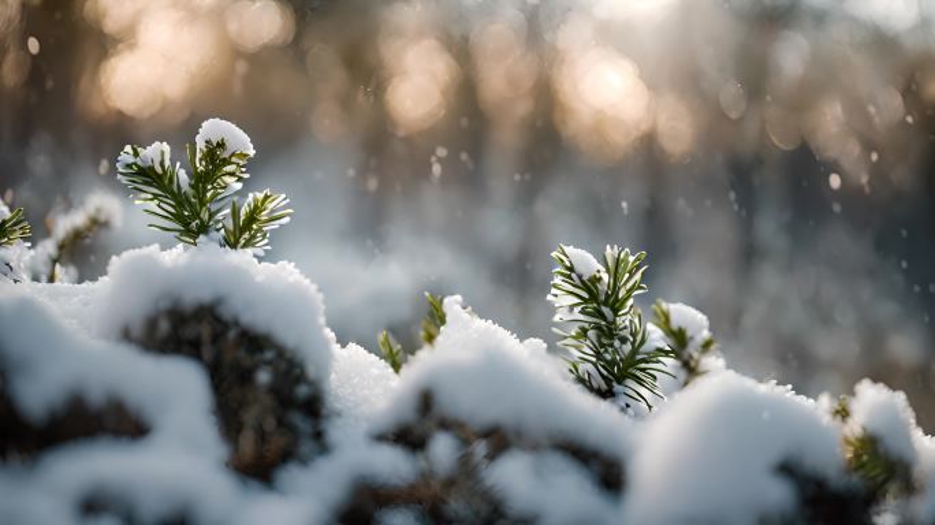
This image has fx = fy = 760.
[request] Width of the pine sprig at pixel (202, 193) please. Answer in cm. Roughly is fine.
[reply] My estimate is 7 cm.
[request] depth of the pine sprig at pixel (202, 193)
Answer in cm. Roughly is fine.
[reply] It's about 30 cm away.
